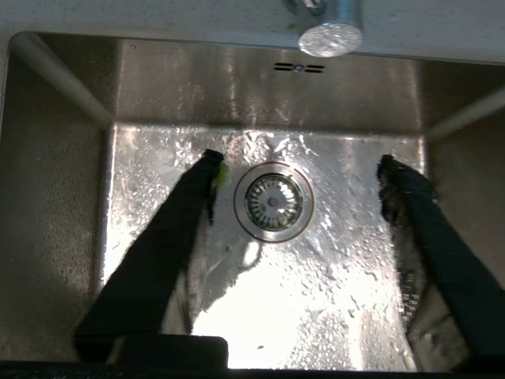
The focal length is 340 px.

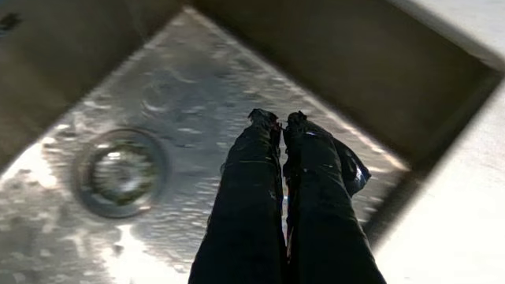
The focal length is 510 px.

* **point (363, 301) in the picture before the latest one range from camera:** 47.7 centimetres
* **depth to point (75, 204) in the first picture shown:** 40.6 centimetres
